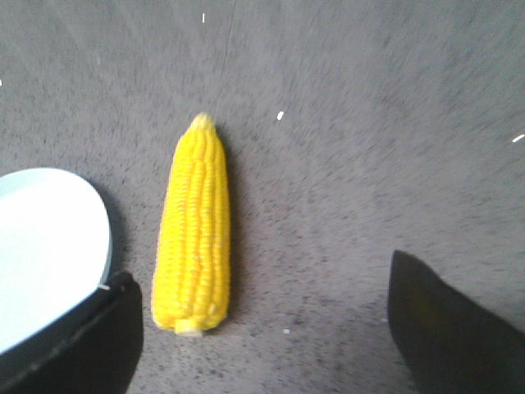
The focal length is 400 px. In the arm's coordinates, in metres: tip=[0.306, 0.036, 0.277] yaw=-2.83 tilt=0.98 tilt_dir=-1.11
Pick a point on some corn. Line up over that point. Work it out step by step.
Corn: at (190, 297)
Where the gripper would land: (328, 389)
Offset right in the image ~ -0.073 m
Offset up in the image ~ 0.045 m
Image right, in the arm's axes = (cos(yaw), sin(yaw)) = (cos(-2.83), sin(-2.83)) = (-0.952, -0.307)
Image up, in the arm's axes = (-sin(yaw), cos(yaw)) = (0.307, -0.952)
Move = offset right * image right + offset up * image up = -0.073 * (-0.952, -0.307) + 0.045 * (0.307, -0.952) = (0.083, -0.020) m
Goal = tip + move = (0.306, 0.036) + (0.083, -0.020) = (0.389, 0.016) m
Distance to move = sqrt(0.083**2 + (-0.020)**2) = 0.085 m
Lined up already (within 0.02 m)? 0.085 >= 0.02, so no
